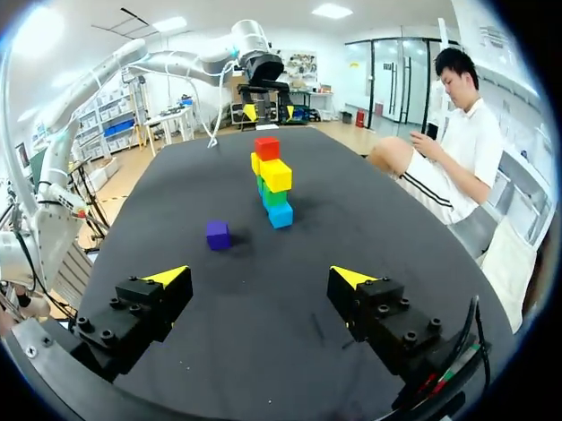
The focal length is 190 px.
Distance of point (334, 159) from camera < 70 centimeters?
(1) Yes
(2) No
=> 1
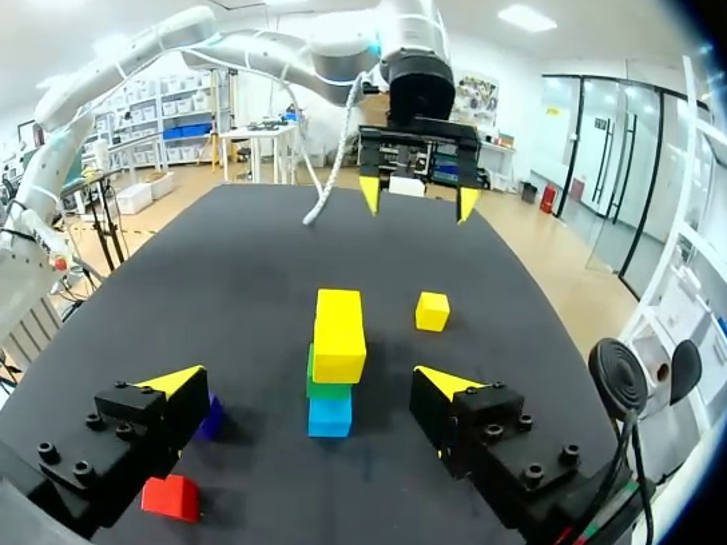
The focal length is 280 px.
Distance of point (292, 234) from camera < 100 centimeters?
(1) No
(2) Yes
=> 2
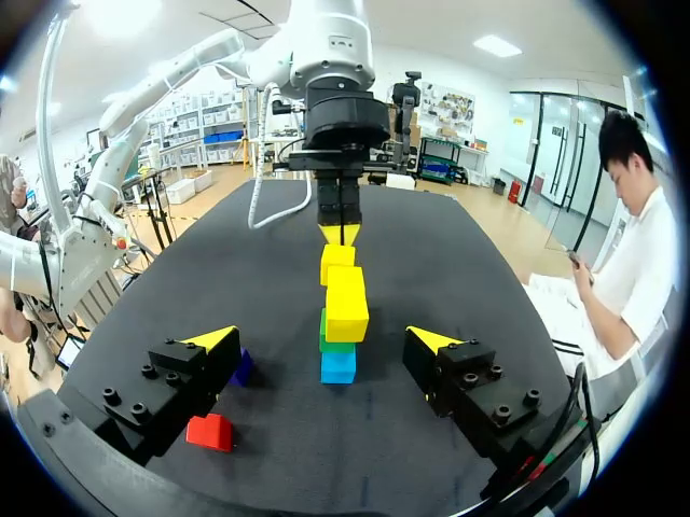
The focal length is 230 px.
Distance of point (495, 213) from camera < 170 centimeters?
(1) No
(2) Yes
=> 1
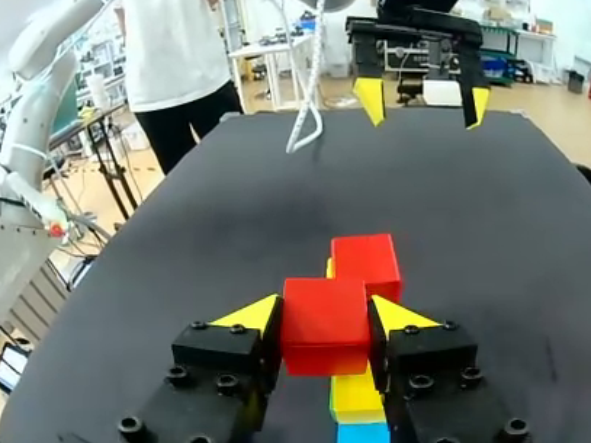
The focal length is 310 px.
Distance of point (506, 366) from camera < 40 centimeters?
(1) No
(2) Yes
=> 2
